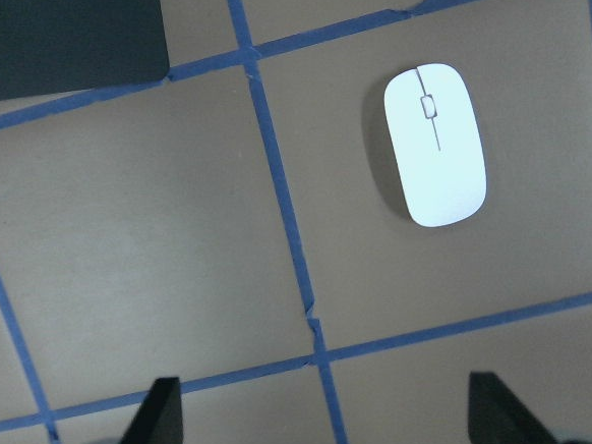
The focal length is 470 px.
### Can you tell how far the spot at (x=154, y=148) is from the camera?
approximately 35.8 cm

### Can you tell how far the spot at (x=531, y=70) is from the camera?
approximately 34.3 cm

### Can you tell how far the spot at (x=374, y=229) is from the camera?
approximately 37.0 cm

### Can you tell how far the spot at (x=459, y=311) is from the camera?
approximately 38.4 cm

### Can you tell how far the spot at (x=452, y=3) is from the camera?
approximately 33.3 cm

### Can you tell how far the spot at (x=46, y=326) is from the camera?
approximately 39.0 cm

